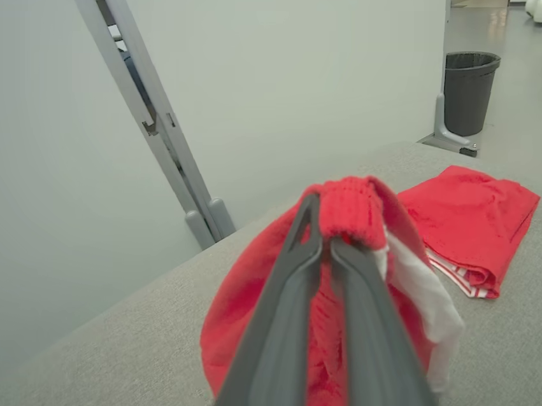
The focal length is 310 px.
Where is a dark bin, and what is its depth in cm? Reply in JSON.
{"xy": [462, 112], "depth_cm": 132.9}
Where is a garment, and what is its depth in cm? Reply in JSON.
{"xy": [470, 209], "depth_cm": 45.4}
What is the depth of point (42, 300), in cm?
68.1
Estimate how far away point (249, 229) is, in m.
0.57
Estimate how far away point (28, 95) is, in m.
0.55
